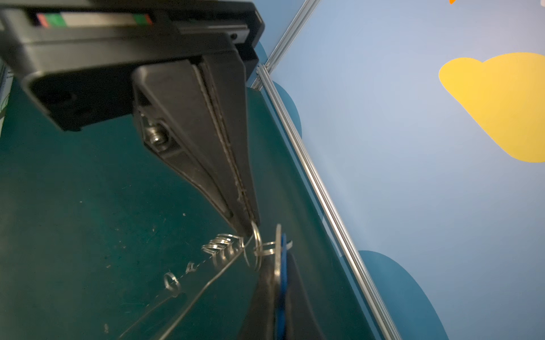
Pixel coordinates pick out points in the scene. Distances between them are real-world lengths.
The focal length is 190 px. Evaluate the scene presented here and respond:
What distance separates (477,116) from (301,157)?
452 mm

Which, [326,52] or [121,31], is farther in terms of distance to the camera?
[326,52]

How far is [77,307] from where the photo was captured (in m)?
0.272

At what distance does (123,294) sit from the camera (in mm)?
305

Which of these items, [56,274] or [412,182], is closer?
[56,274]

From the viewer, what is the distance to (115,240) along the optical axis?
0.333 metres

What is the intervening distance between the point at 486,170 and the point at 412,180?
0.444 ft

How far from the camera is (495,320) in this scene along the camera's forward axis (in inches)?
15.41

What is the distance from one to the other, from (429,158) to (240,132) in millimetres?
565

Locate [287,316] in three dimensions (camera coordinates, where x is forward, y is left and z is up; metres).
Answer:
(0.060, -0.005, -0.048)

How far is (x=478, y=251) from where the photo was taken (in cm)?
41.2

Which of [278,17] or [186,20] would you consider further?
[278,17]

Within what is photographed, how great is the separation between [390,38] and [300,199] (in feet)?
1.753

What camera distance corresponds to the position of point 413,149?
0.504 m

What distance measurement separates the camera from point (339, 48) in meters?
0.659

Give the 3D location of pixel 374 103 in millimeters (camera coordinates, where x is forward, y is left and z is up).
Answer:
(577, -304, 145)

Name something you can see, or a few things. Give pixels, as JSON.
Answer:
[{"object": "keys", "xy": [280, 247]}]

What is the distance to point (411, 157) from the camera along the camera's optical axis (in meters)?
0.506
